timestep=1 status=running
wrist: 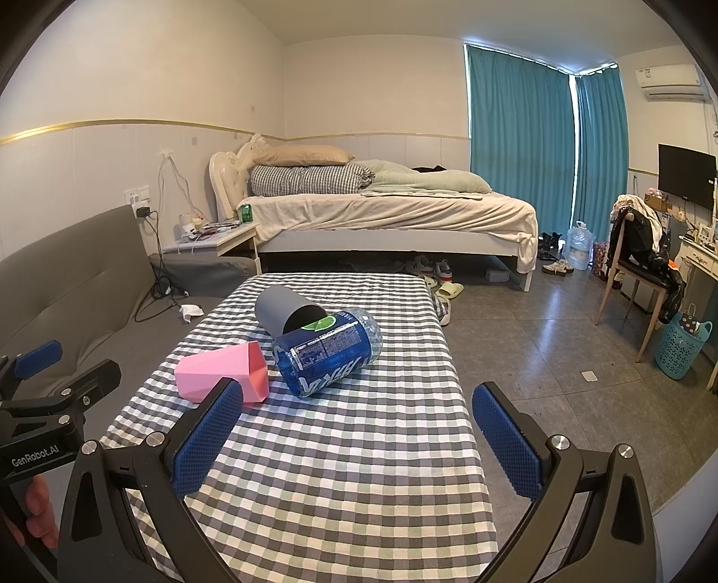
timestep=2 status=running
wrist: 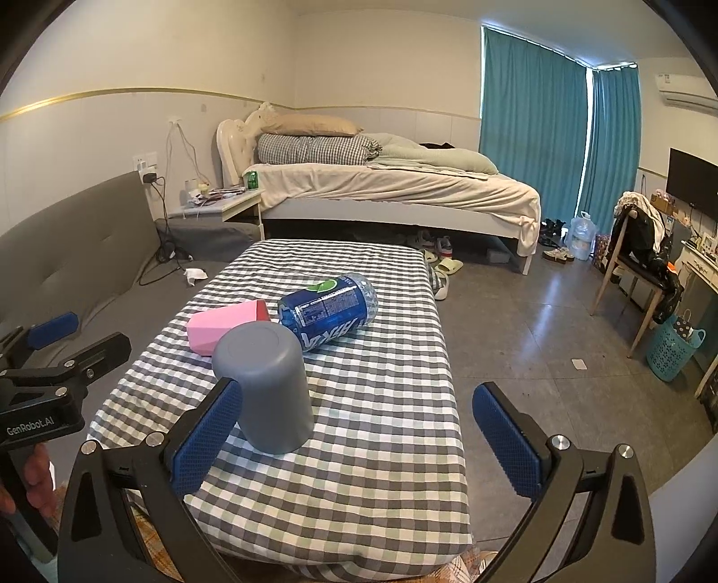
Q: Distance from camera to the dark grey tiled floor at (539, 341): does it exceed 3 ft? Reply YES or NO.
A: YES
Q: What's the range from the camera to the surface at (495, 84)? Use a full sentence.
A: In camera coordinates, the surface at (495, 84) has a depth of 6.9 ft.
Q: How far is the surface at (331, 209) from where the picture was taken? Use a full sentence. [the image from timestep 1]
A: The image puts the surface at (331, 209) at a depth of 5.3 ft.
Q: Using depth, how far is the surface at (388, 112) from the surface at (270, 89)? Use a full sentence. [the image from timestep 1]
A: The estimated distance from the surface at (270, 89) to the surface at (388, 112) is 4.2 ft.
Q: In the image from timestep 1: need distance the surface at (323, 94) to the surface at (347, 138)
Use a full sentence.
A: The 3D distance between the surface at (323, 94) and the surface at (347, 138) comes to 2.1 ft.
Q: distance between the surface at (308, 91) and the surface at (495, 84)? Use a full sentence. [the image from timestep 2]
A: The real-world distance between the surface at (308, 91) and the surface at (495, 84) is approximately 6.9 ft.
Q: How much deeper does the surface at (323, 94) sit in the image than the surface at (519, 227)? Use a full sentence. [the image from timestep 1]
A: The front-to-back separation from the surface at (519, 227) back to the surface at (323, 94) is 3.2 ft.
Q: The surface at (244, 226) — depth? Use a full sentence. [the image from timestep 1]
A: Looking through the camera, the surface at (244, 226) is about 4.8 ft away.
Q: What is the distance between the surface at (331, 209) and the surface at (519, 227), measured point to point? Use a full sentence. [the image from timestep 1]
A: The 3D distance between the surface at (331, 209) and the surface at (519, 227) comes to 3.9 ft.
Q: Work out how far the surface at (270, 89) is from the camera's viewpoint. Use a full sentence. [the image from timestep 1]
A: From the look of it, the surface at (270, 89) is 6.9 ft from the camera.
